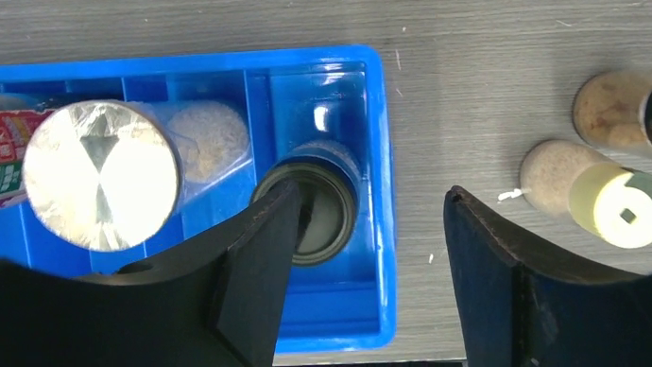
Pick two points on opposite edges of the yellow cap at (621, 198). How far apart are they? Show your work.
Actual span ~ 4.6 cm
Opposite edges: (608, 242), (631, 169)
Span in the image = sqrt((631 - 608)**2 + (242 - 169)**2) = 77 px
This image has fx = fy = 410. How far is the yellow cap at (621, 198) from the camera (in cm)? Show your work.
Depth = focal length * actual span / span in the image = 410 * 4.6 / 77 = 24.5 cm
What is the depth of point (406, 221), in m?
0.352
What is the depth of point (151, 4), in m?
0.326
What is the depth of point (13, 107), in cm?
21.3
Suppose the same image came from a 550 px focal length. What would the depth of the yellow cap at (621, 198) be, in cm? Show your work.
Depth = focal length * actual span / span in the image = 550 * 4.6 / 77 = 32.9 cm
